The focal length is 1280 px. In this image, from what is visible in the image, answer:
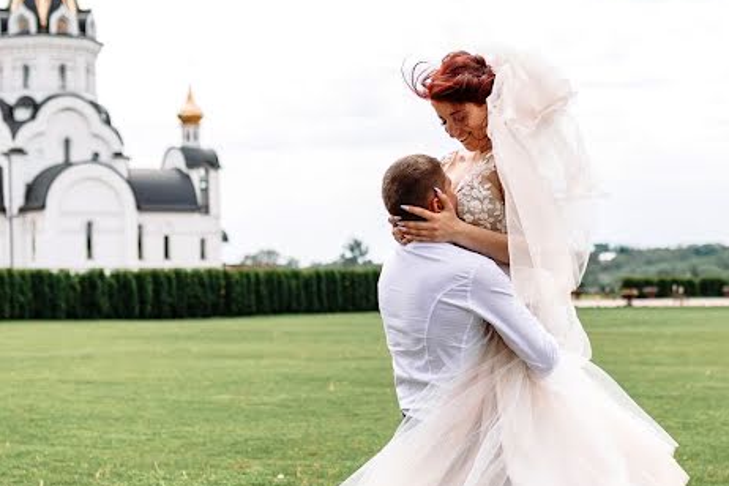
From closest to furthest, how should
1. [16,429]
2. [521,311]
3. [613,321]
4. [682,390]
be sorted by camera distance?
[521,311] < [16,429] < [682,390] < [613,321]

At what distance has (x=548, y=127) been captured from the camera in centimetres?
415

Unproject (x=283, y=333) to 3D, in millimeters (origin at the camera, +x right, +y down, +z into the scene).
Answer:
(-2090, 2347, 33113)

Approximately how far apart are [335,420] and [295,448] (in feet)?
6.51

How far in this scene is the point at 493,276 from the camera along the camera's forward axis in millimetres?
3995

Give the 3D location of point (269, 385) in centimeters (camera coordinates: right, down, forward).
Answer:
(-124, 186, 1671)

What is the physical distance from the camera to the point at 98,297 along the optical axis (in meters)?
48.2

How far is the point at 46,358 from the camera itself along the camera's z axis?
22.9 m

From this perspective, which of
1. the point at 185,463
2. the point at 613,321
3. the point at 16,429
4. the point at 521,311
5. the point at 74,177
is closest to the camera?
the point at 521,311

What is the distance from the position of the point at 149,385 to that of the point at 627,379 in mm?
6425

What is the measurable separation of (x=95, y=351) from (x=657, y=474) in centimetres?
2214

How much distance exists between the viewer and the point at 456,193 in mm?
4212

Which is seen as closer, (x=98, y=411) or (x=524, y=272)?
(x=524, y=272)

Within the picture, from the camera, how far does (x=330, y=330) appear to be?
34.6m

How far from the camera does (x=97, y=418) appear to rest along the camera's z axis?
13.0 m

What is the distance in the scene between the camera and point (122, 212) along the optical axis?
72.2m

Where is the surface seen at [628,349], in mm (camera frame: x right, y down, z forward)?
(5018, 2019, 24019)

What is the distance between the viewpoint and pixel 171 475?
939 cm

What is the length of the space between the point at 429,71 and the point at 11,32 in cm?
7459

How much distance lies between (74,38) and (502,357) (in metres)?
73.8

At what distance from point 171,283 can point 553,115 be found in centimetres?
4608

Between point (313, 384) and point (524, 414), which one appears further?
point (313, 384)

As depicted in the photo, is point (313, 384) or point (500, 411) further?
point (313, 384)
